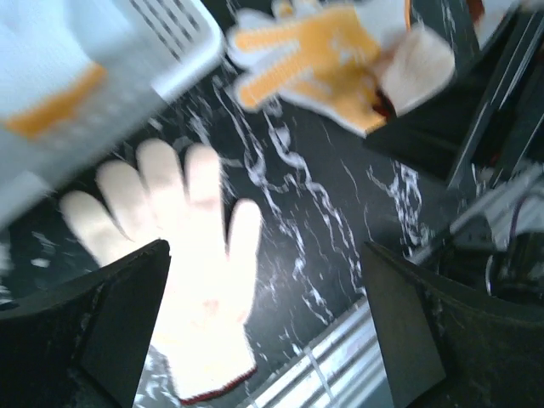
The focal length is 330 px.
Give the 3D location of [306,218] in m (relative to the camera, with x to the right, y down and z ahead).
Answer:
(0.042, 0.011, 0.343)

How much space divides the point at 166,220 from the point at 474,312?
240 mm

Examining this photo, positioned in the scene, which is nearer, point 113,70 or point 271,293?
point 113,70

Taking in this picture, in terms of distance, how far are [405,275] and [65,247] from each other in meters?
0.24

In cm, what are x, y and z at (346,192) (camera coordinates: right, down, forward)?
(8.9, -1.6, 36.9)

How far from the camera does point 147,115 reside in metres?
0.28

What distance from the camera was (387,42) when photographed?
1.209 feet

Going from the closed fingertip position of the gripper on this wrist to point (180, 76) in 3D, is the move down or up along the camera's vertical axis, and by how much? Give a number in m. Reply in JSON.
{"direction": "up", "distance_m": 0.099}

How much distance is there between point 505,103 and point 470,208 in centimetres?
33.6

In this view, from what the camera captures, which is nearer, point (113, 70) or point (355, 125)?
point (113, 70)

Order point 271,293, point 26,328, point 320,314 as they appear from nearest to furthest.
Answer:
point 26,328
point 271,293
point 320,314

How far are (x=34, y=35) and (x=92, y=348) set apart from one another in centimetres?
23.4

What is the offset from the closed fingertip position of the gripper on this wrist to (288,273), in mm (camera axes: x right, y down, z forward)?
(24, 47, 182)

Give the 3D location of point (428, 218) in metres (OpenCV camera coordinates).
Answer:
(0.212, 0.014, 0.430)

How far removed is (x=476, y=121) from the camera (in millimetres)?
187

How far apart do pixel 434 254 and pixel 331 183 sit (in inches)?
7.25

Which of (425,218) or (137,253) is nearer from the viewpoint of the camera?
(137,253)

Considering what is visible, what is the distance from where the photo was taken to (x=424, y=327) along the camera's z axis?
0.09 m

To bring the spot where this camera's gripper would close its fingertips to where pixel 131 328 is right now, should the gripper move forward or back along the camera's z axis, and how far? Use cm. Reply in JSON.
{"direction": "back", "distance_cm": 4.0}

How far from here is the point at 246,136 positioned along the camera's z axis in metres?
0.32

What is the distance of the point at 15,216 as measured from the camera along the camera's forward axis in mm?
232

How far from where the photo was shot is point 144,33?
26.8 centimetres

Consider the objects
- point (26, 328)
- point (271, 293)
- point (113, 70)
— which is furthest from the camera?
point (271, 293)

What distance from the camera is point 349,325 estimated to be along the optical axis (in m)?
0.36

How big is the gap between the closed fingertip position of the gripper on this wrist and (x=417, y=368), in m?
0.08

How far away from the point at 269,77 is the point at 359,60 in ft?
0.36

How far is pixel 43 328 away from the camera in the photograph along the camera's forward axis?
0.07 meters
